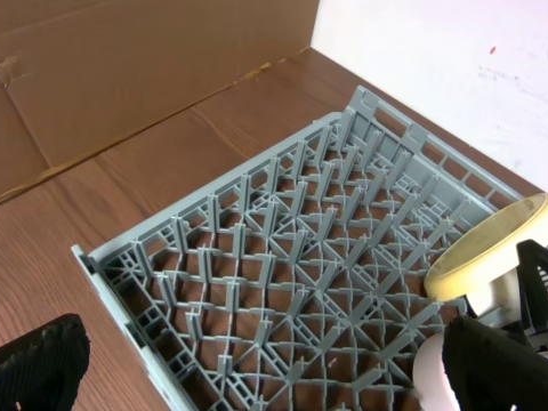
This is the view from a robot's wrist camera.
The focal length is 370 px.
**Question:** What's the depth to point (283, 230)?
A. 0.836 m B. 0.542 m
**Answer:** B. 0.542 m

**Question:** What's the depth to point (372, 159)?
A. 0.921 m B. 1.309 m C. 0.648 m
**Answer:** C. 0.648 m

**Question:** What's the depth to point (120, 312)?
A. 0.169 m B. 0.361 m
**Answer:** B. 0.361 m

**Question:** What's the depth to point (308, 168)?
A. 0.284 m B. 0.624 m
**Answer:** B. 0.624 m

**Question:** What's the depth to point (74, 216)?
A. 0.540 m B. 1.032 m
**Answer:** A. 0.540 m

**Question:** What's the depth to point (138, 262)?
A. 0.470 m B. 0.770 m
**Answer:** A. 0.470 m

